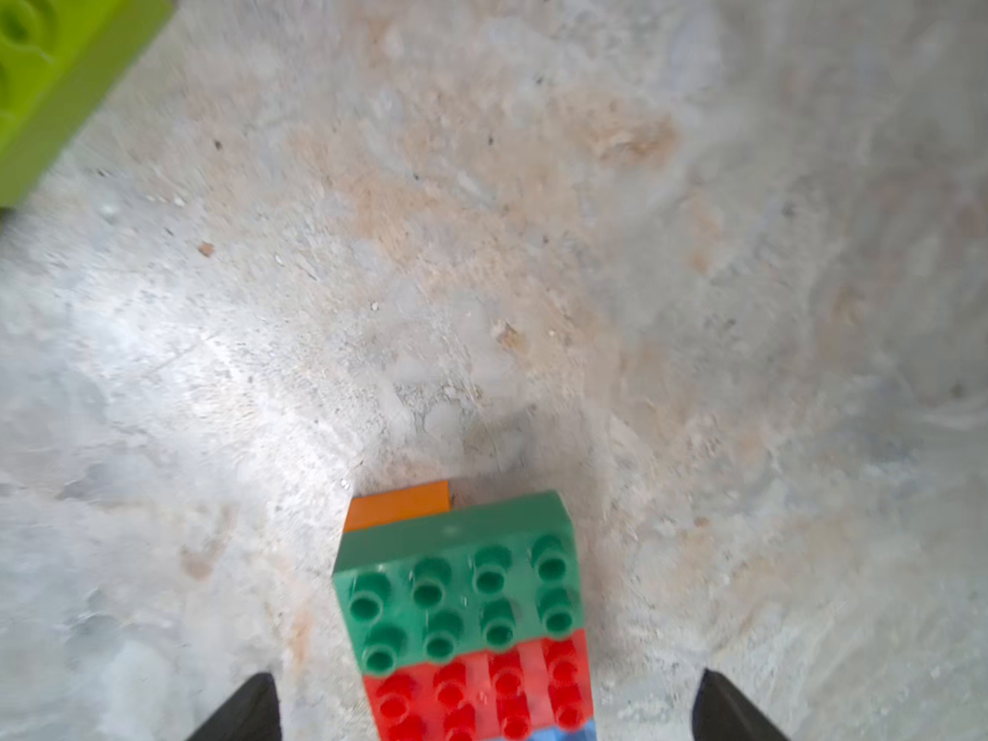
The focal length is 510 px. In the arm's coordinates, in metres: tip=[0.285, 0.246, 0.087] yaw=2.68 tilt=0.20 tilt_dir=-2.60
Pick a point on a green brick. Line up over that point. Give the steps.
Green brick: pixel (3, 22)
Spot straight below the gripper: (467, 558)
Gap right in the picture ≈ -0.099 m
Gap up in the picture ≈ 0.116 m
Picture right, in the arm's axes = (cos(yaw), sin(yaw)) = (cos(2.68), sin(2.68)) = (-0.895, 0.445)
Picture up, in the arm's axes = (-sin(yaw), cos(yaw)) = (-0.445, -0.895)
Move = gap right * picture right + gap up * picture up = -0.099 * (-0.895, 0.445) + 0.116 * (-0.445, -0.895) = (0.037, -0.148) m
New position = tip + move = (0.285, 0.246) + (0.037, -0.148) = (0.322, 0.098) m
Length of the move = sqrt(0.037^2 + (-0.148)^2) = 0.153 m
Lined up to begin with (within 0.02 m)? 0.153 >= 0.02, so no
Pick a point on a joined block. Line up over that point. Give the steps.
Joined block: pixel (498, 694)
Spot straight below the gripper: (467, 558)
Gap right in the picture ≈ 0.008 m
Gap up in the picture ≈ -0.039 m
Picture right, in the arm's axes = (cos(yaw), sin(yaw)) = (cos(2.68), sin(2.68)) = (-0.895, 0.445)
Picture up, in the arm's axes = (-sin(yaw), cos(yaw)) = (-0.445, -0.895)
Move = gap right * picture right + gap up * picture up = 0.008 * (-0.895, 0.445) + (-0.039) * (-0.445, -0.895) = (0.010, 0.038) m
New position = tip + move = (0.285, 0.246) + (0.010, 0.038) = (0.295, 0.284) m
Length of the move = sqrt(0.010^2 + 0.038^2) = 0.039 m
Lined up to begin with (within 0.02 m)? 0.039 >= 0.02, so no
